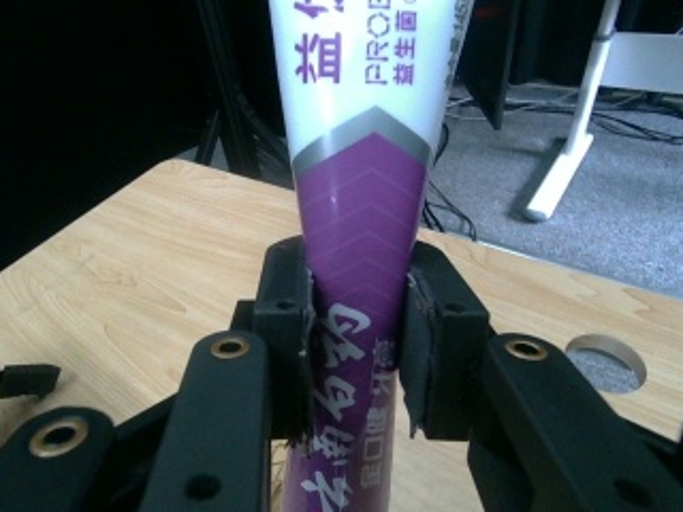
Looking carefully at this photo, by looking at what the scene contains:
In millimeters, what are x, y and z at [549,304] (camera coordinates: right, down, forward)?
(165, 38, 384)

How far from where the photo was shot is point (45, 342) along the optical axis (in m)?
0.401

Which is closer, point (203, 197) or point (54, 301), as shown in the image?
point (54, 301)

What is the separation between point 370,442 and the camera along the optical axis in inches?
3.78

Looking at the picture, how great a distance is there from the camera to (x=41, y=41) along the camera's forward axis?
0.843 meters

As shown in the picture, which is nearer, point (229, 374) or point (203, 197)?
point (229, 374)

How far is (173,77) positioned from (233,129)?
0.283m

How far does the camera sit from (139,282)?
1.469ft

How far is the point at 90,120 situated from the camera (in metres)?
0.981

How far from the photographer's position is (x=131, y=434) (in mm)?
63

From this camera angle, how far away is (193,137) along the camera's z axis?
1333mm

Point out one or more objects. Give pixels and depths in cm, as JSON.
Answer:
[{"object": "purple-and-white toothpaste tube", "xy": [363, 161], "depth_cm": 7.7}]

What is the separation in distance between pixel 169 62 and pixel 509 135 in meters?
1.160

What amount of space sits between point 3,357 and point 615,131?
5.953 ft

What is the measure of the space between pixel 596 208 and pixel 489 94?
1.605ft

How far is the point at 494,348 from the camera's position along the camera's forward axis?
74 millimetres

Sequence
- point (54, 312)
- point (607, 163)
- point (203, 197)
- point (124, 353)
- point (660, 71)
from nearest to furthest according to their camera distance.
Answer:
point (124, 353) → point (54, 312) → point (203, 197) → point (660, 71) → point (607, 163)

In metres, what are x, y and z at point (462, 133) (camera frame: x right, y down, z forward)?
(0.437, -0.449, 1.734)
